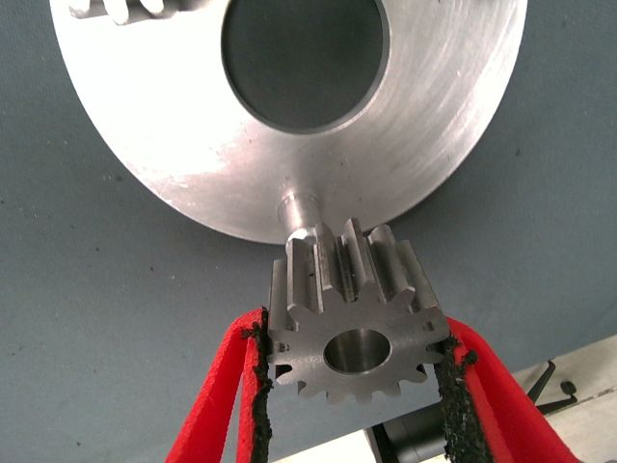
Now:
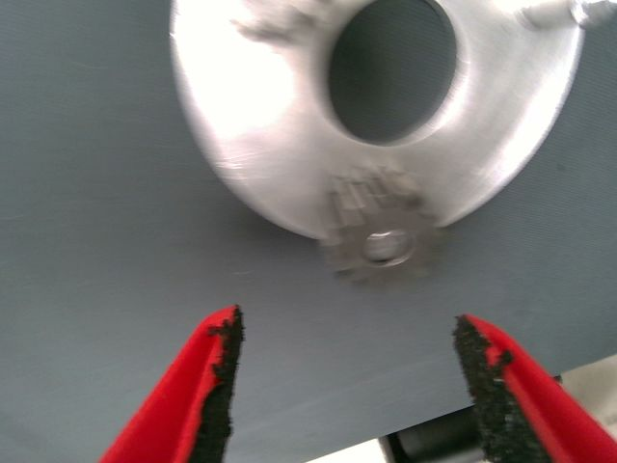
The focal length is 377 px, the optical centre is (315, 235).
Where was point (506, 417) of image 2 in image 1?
on the gripper
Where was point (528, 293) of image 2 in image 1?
[491, 287]
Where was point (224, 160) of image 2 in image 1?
[125, 157]
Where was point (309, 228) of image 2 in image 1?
[235, 227]
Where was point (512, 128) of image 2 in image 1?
[455, 111]
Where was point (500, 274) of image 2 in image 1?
[458, 268]
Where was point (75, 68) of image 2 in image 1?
out of view
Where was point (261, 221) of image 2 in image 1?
[183, 221]
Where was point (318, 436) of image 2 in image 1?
[279, 436]
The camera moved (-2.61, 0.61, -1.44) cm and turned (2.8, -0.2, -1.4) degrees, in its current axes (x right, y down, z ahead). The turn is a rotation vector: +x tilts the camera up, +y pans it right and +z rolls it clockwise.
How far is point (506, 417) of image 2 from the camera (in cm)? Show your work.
Same point in image 1: it moves with the camera, so can't triangulate
Estimated depth ≈ 7.1 cm
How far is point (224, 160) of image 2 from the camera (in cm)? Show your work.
Same point in image 1: (125, 157)
Lens distortion: small
Without the rotation = (125, 157) rotated by (-2.8, 0.2, 1.4) degrees = (130, 172)
Disparity in x = 130 − 224 = -94 px
Pixels from centre = 130 − 315 = -185 px
Depth = (focal length × move right − pixels from centre × move ahead) / disparity = (377 × (-2.61) − (-185) × (-1.44)) / (-94) = (-983.97 − 266.4) / (-94) = -1250.37 / (-94) = 13.3 cm
